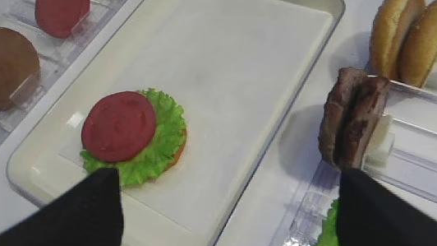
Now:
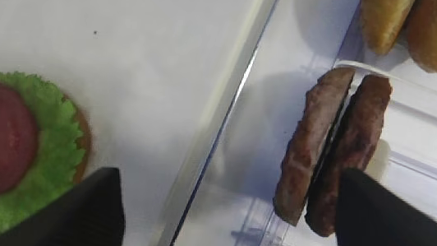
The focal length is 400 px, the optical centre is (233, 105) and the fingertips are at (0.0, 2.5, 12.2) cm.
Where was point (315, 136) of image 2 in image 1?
[344, 84]
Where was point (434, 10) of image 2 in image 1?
[411, 42]
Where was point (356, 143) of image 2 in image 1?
[368, 92]
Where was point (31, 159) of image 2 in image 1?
[148, 141]
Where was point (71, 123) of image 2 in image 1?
[180, 120]
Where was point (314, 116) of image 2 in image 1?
[343, 76]
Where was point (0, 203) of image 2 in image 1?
[120, 168]
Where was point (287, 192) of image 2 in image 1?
[327, 120]
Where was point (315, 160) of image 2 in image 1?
[344, 99]
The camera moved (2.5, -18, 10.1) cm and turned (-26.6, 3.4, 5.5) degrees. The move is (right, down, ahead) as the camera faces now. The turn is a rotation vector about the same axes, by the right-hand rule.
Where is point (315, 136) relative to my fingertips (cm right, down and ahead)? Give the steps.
In image 1: (344, 84)
Lens distortion: small
Without the rotation = (344, 84) rotated by (26.6, -3.4, -5.5) degrees = (321, -132)
Parallax in y = -132 - 136 = -268 px
Pixels from centre = -132 - 105 = -237 px
Depth = (focal length * move down - pixels from centre * move ahead) / parallax = (400 * (-18) - (-237) * 10.1) / (-268) = (-7200 - (-2393.7)) / (-268) = -4806.3 / (-268) = 17.9 cm
Right of the camera = (x - centre x) * depth / focal length = (315 - 233) * 17.9 / 400 = 3.7 cm
Down from the camera = (y - centre y) * depth / focal length = (136 - 105) * 17.9 / 400 = 1.4 cm
Offset = (right, down, depth) - fingertips = (3.7, 1.4, 17.9) - (0.0, 2.5, 12.2) = (3.7, -1.1, 5.7) cm
Between the fingers? no
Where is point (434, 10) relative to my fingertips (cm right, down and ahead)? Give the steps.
In image 1: (411, 42)
Lens distortion: small
Without the rotation = (411, 42) rotated by (26.6, -3.4, -5.5) degrees = (401, -197)
Parallax in y = -197 - 10 = -207 px
Pixels from centre = -197 - 105 = -302 px
Depth = (focal length * move down - pixels from centre * move ahead) / parallax = (400 * (-18) - (-302) * 10.1) / (-207) = (-7200 - (-3050.2)) / (-207) = -4149.8 / (-207) = 20.0 cm
Right of the camera = (x - centre x) * depth / focal length = (434 - 233) * 20.0 / 400 = 10.1 cm
Down from the camera = (y - centre y) * depth / focal length = (10 - 105) * 20.0 / 400 = -4.8 cm
Offset = (right, down, depth) - fingertips = (10.1, -4.8, 20.0) - (0.0, 2.5, 12.2) = (10.1, -7.3, 7.8) cm
Between the fingers? no
